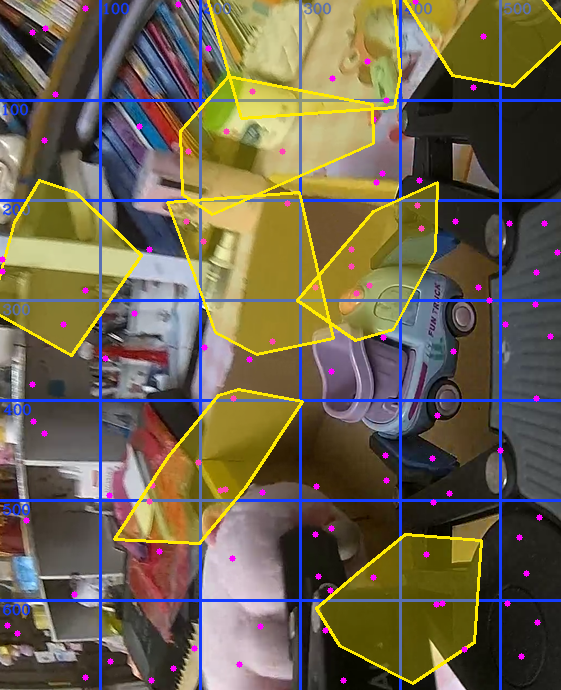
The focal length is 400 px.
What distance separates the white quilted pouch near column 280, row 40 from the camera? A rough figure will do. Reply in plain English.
The distance between the lens and the white quilted pouch near column 280, row 40 is 43cm.
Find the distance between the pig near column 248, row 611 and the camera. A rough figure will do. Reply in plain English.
The z-distance from the camera to the pig near column 248, row 611 is 11cm.
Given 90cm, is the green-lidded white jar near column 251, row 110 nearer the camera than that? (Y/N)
Y
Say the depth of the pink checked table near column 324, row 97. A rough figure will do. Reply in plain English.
Measured from the camera, the pink checked table near column 324, row 97 is 42cm away.
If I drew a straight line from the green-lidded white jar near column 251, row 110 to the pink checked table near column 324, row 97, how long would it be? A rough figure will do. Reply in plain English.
The Euclidean distance from the green-lidded white jar near column 251, row 110 to the pink checked table near column 324, row 97 measures 9cm.
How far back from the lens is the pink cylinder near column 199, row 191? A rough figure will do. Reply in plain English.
The z-distance from the camera to the pink cylinder near column 199, row 191 is 46cm.
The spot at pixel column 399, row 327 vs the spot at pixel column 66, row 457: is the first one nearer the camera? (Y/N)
Y
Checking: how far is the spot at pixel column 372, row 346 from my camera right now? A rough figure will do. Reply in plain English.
Measured from the camera, the spot at pixel column 372, row 346 is 11cm away.
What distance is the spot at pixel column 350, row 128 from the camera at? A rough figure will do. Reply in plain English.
The range from the camera to the spot at pixel column 350, row 128 is 37cm.
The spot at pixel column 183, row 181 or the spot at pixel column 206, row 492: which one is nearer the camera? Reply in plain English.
Measured from the camera, the closer of the spot at pixel column 183, row 181 and the spot at pixel column 206, row 492 is the spot at pixel column 183, row 181.
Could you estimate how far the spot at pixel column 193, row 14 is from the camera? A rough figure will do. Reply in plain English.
Seen from the camera, the spot at pixel column 193, row 14 lies at a depth of 47cm.
